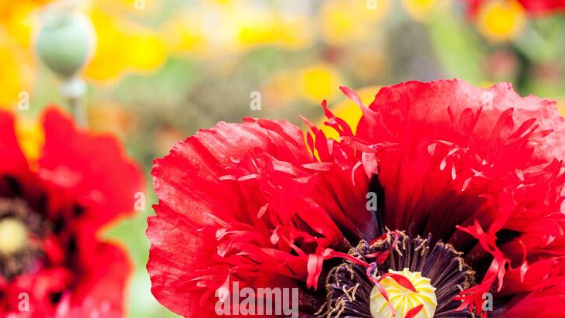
Euclidean the red poppy flower @ [406, 314]–the point at [45, 203] (cm): 16.3
measured depth of the yellow and white stigma @ [403, 302] (cm): 31.0
farthest of the point at [45, 203] and the point at [249, 196]: point at [45, 203]
lens-to-red poppy flower @ [406, 314] distance (cm): 31.4
true distance the yellow and white stigma @ [403, 302] to the point at [559, 177] (cm): 3.7
distance camera to the point at [488, 139] (cm): 30.9
distance from camera to the point at [559, 177] (cm): 30.2
